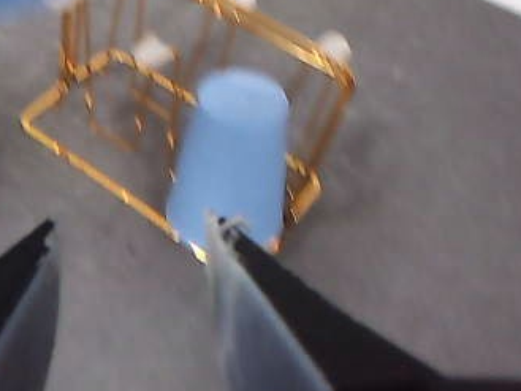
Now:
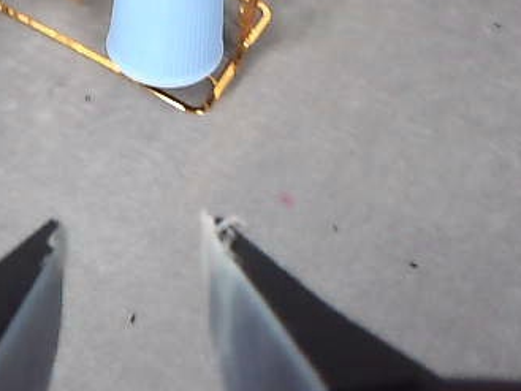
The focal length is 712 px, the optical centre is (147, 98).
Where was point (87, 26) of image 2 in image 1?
[139, 177]
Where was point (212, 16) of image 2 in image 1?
[271, 190]
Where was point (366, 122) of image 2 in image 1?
[412, 314]
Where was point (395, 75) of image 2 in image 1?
[444, 266]
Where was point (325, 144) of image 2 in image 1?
hidden
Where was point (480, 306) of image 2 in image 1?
out of view
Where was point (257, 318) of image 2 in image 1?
on the gripper
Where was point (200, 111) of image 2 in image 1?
hidden
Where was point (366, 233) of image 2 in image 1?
out of view
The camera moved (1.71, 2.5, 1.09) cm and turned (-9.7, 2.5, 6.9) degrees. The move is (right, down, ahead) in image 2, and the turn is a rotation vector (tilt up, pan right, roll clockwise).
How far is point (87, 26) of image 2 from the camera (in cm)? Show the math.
Match in image 1: (139, 177)
Lens distortion: small
With the camera's turn undone = (139, 177) rotated by (9.7, -2.5, -6.9) degrees = (110, 59)
Parallax in y = 59 - 26 = 33 px
Pixels from centre = 59 - 98 = -39 px
Depth = (focal length * move down - pixels from centre * move ahead) / parallax = (712 * 2.5 - (-39) * 1.09) / 33 = (1780 - (-42.51)) / 33 = 1822.51 / 33 = 55.2 cm
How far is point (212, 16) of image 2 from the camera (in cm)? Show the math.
Match in image 1: (271, 190)
Lens distortion: small
With the camera's turn undone = (271, 190) rotated by (9.7, -2.5, -6.9) degrees = (241, 56)
Parallax in y = 56 - 16 = 40 px
Pixels from centre = 56 - 98 = -42 px
Depth = (focal length * move down - pixels from centre * move ahead) / parallax = (712 * 2.5 - (-42) * 1.09) / 40 = (1780 - (-45.78)) / 40 = 1825.78 / 40 = 45.6 cm
